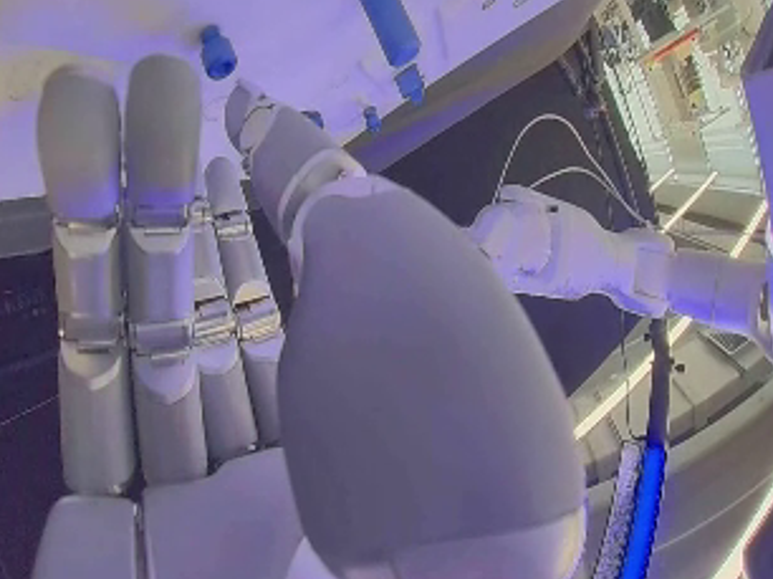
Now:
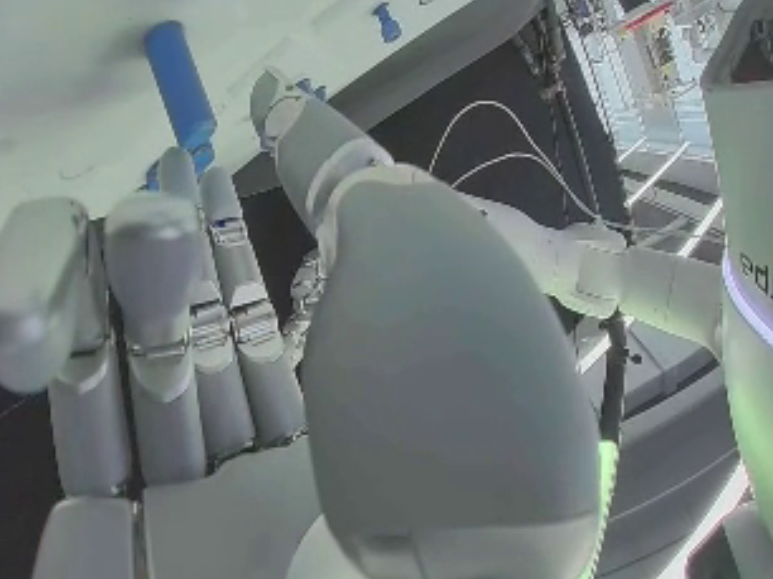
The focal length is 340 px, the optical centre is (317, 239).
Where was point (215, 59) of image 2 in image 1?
hidden
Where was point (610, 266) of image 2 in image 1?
[662, 267]
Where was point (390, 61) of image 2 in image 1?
[474, 62]
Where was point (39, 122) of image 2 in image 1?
[230, 26]
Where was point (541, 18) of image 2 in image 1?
[584, 42]
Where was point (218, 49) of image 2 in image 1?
hidden
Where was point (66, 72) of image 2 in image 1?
out of view
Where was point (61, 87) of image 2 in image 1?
out of view
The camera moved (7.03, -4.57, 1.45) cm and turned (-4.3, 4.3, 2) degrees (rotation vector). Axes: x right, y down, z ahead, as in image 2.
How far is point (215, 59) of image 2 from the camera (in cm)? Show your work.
Same point in image 1: hidden, so can't triangulate
Estimated depth ≈ 17.1 cm
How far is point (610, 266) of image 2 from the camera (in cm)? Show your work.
Same point in image 1: (662, 267)
Lens distortion: too large to triangulate
Estimated depth ≈ 39.6 cm
